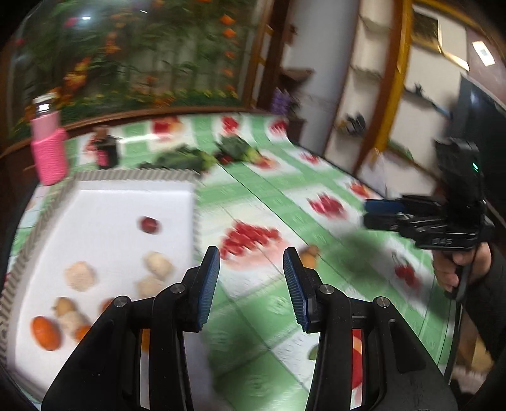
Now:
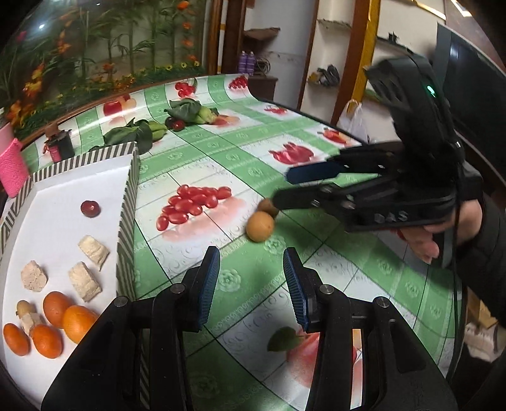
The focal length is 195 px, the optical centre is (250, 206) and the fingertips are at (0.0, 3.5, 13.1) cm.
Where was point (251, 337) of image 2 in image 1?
[296, 349]
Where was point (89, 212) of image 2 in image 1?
[148, 228]
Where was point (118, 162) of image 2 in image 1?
[175, 185]
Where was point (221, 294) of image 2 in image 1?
[272, 315]
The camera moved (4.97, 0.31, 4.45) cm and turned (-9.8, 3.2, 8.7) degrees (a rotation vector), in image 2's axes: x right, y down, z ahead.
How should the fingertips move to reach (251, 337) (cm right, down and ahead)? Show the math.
Match in image 1: (296, 349)
Lens distortion: too large to triangulate
Depth ≈ 11.7 cm
Right of the camera ≈ 0.1 cm
Down from the camera ≈ 9.4 cm
Offset = (right, down, depth) − fingertips = (0.1, 9.4, 11.7) − (0.0, 3.5, 13.1) = (0.1, 5.9, -1.4) cm
Would closing now pinch that exact spot? no
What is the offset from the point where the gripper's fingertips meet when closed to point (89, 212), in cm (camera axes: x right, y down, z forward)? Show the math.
Match in image 1: (148, 228)
Lens distortion: too large to triangulate
Depth ≈ 16.5 cm
Right of the camera ≈ -18.3 cm
Down from the camera ≈ 0.7 cm
Offset = (right, down, depth) − fingertips = (-18.3, 0.7, 16.5) − (0.0, 3.5, 13.1) = (-18.3, -2.8, 3.4) cm
Would closing now pinch that exact spot? no
